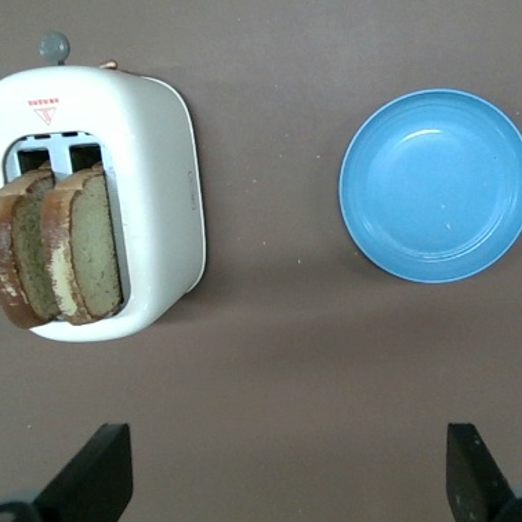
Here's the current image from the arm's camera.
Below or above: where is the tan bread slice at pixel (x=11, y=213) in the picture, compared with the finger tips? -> above
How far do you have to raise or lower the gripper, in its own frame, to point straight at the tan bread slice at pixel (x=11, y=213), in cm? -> up: 5.8 cm
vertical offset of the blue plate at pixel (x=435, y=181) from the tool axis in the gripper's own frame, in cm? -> up: 8.0 cm
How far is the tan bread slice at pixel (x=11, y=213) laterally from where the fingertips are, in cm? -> left: 20.2 cm
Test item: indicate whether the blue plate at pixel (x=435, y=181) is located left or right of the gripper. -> right
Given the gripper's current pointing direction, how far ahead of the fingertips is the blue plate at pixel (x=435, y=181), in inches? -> 16.1 in
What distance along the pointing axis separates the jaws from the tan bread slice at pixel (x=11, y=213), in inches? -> 7.9 in
